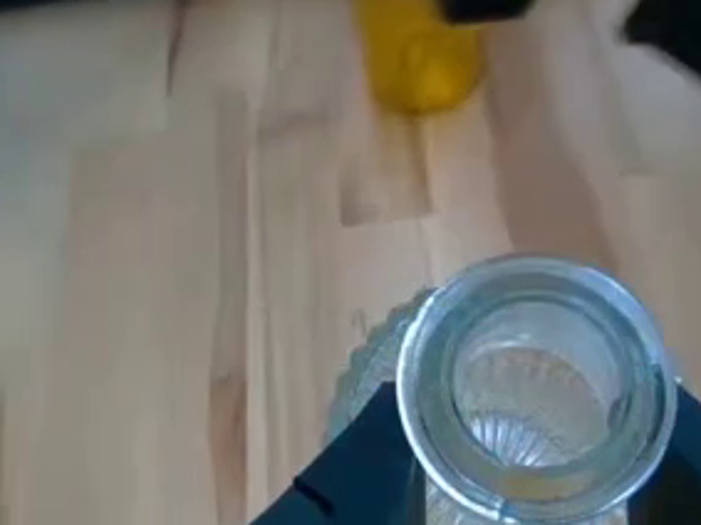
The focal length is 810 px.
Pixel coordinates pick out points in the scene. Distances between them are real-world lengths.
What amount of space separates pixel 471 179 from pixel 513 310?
0.968 ft

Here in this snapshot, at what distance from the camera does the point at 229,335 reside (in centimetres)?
35.5

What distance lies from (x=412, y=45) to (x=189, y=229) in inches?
5.29

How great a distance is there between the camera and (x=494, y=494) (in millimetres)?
84

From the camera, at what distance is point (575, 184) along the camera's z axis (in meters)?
0.368

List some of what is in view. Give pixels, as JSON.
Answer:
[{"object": "clear vase", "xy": [531, 427]}]

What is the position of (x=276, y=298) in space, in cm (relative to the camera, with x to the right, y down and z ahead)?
(-3.2, 1.6, 36.1)

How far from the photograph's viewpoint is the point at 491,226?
0.363 meters

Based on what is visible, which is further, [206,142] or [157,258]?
[206,142]

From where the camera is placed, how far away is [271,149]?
1.331 ft

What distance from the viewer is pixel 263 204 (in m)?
0.389

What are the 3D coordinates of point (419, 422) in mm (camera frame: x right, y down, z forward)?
(8, 17, 86)

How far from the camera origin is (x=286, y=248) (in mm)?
374

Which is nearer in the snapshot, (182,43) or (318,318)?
(318,318)

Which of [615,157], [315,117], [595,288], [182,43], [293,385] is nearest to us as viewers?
[595,288]

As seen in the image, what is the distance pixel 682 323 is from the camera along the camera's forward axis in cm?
32.5

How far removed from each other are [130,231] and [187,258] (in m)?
0.034
